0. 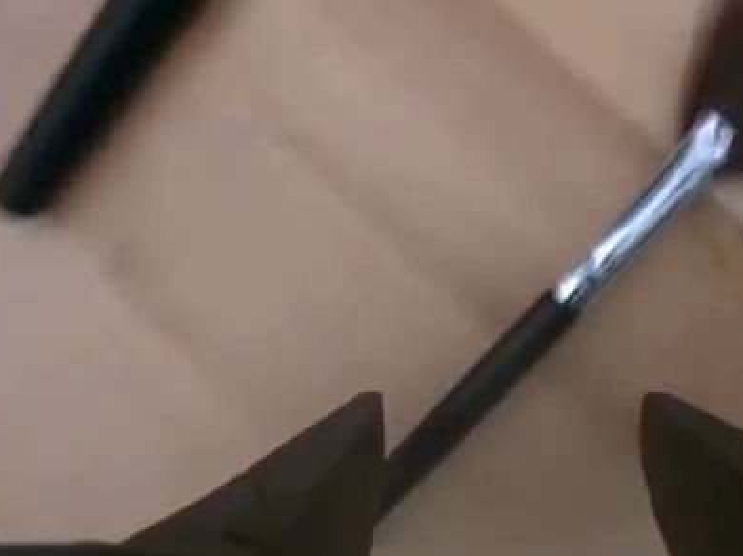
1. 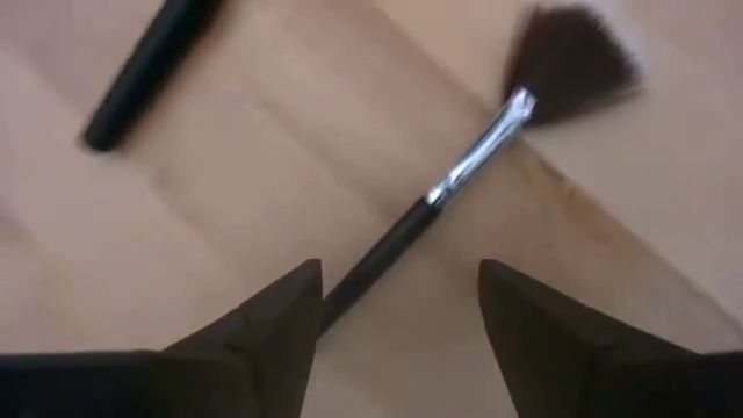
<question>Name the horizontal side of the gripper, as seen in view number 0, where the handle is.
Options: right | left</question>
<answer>left</answer>
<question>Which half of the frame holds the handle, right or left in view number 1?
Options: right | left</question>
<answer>left</answer>
